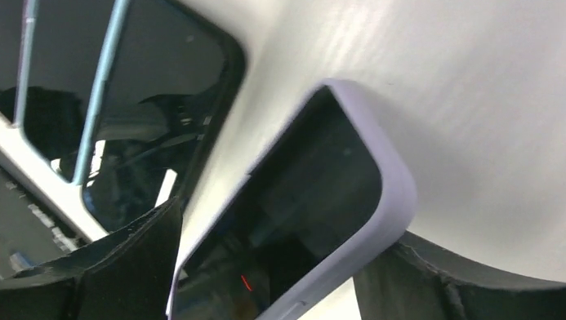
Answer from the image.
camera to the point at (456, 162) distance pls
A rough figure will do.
Roughly 134 millimetres.
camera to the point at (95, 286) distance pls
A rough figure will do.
Roughly 72 millimetres.
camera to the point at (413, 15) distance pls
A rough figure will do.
Roughly 131 millimetres.
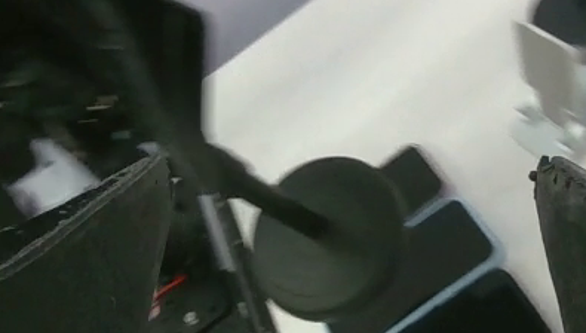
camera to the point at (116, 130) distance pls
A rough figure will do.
Roughly 265 millimetres.
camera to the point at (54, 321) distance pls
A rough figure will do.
Roughly 99 millimetres.
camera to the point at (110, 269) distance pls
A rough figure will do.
Roughly 118 millimetres.
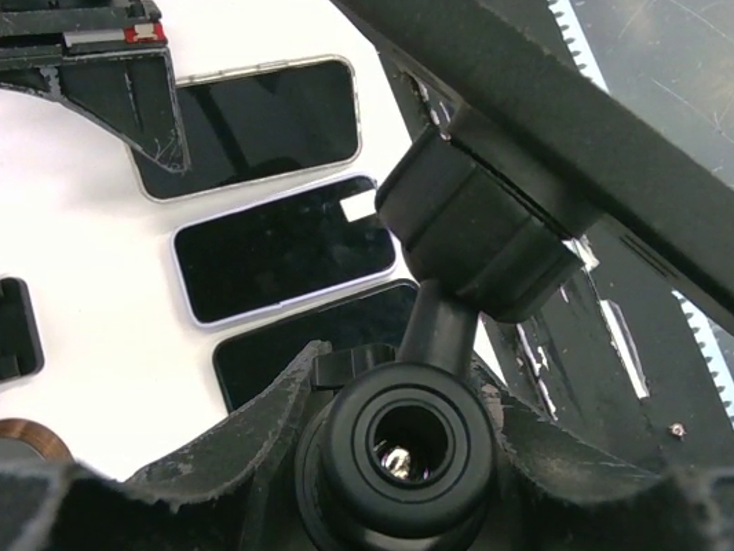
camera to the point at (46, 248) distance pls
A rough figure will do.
Roughly 432 millimetres.
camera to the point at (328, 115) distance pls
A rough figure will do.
Roughly 430 millimetres.
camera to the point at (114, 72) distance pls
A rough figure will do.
Roughly 335 millimetres.
